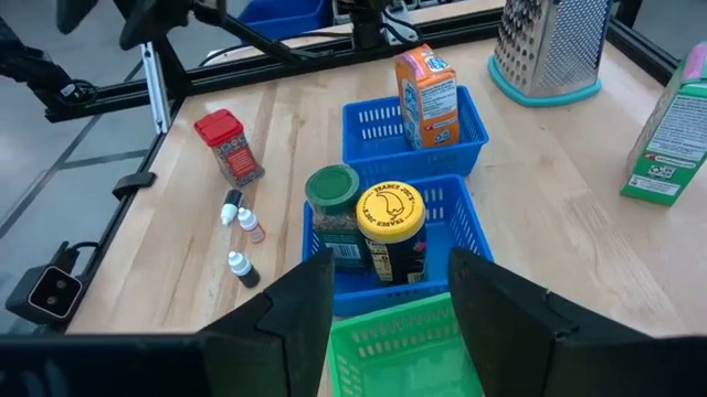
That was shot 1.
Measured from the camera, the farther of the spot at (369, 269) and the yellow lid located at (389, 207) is the spot at (369, 269).
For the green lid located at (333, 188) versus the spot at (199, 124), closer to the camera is the green lid located at (333, 188).
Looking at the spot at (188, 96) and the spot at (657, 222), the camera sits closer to the spot at (657, 222).
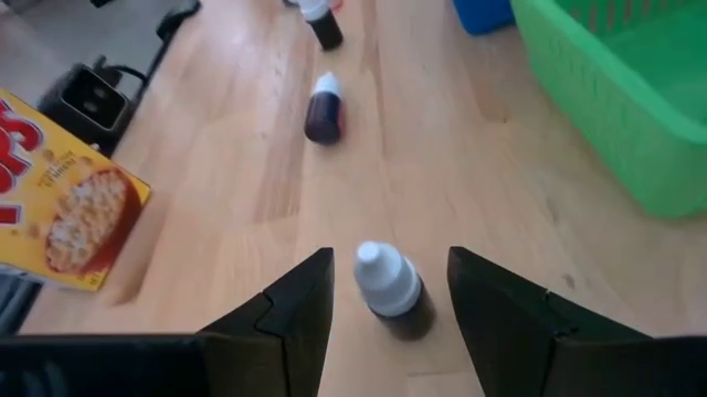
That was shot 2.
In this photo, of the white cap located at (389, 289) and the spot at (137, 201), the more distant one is the spot at (137, 201).
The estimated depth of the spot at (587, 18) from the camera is 15 cm.
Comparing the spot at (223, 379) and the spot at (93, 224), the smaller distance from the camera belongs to the spot at (223, 379).
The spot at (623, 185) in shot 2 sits 12 cm from the camera.
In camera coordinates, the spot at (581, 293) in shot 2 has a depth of 11 cm.
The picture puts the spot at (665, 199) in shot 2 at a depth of 10 cm.
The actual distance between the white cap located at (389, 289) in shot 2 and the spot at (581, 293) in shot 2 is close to 6 cm.
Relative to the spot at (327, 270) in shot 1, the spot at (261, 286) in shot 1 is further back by 27 cm.
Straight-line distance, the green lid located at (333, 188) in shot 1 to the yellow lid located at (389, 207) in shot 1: 5 cm.
